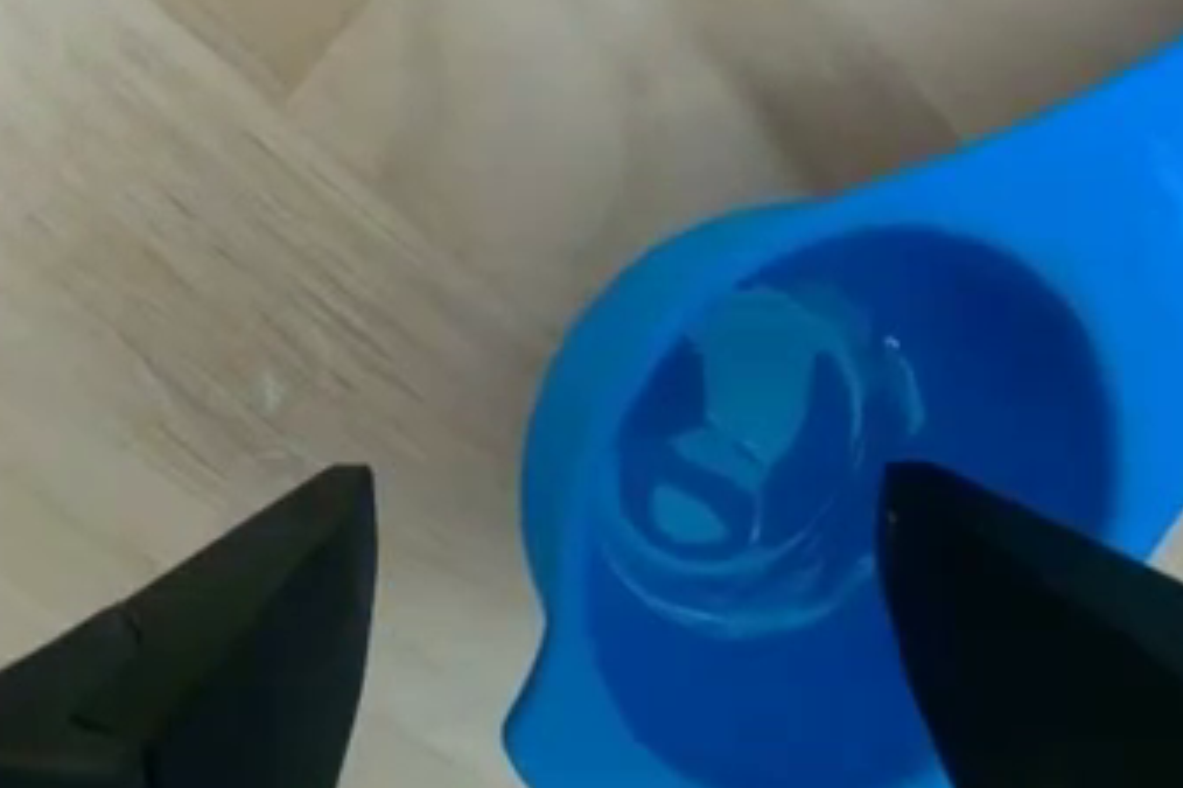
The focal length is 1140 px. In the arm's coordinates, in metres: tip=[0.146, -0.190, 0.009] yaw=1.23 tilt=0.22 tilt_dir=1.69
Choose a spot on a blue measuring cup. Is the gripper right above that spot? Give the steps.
Blue measuring cup: pixel (901, 288)
Spot straight below the gripper: (565, 424)
Gap right in the image ≈ 0.035 m
Gap up in the image ≈ 0.017 m
Image right, in the arm's axes = (cos(yaw), sin(yaw)) = (cos(1.23), sin(1.23)) = (0.334, 0.942)
Image up, in the arm's axes = (-sin(yaw), cos(yaw)) = (-0.942, 0.334)
Move = gap right · image right + gap up · image up = 0.035 · (0.334, 0.942) + 0.017 · (-0.942, 0.334) = (-0.004, 0.039) m
New position = tip + move = (0.146, -0.190) + (-0.004, 0.039) = (0.142, -0.151) m
Distance to move = √((-0.004)² + 0.039²) = 0.039 m
Lined up (within 0.02 m)? 0.039 ≥ 0.02, so no
